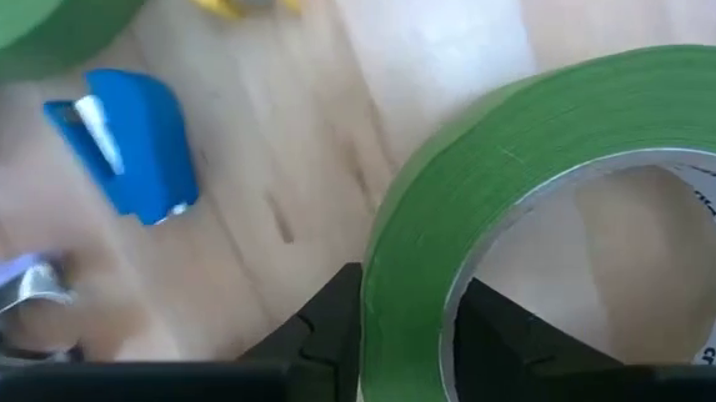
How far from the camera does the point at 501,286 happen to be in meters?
0.120

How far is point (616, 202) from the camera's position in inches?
4.42

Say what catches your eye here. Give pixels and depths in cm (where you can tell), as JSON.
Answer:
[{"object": "green tape ring", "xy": [551, 172]}, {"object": "small blue stapler", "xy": [133, 154], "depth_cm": 10.1}]

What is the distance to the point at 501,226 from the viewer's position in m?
0.080

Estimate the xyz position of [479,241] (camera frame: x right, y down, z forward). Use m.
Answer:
(0.024, 0.008, 0.080)

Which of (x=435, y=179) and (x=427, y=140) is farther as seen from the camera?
(x=427, y=140)

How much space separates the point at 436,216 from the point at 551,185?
2.3cm

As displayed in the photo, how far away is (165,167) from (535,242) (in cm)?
10.3

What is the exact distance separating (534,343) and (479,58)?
0.244ft

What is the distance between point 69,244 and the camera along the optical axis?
0.126 m

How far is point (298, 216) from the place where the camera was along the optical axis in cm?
11.9

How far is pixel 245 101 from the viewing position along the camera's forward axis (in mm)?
113

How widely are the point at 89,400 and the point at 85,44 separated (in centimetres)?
10.0

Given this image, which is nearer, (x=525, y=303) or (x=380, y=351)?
(x=380, y=351)

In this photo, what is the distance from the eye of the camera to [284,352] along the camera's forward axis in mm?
60

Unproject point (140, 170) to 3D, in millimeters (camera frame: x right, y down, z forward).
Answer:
(-54, -8, 102)

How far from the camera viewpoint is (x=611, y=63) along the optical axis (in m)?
0.072

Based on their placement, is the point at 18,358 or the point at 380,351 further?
the point at 18,358
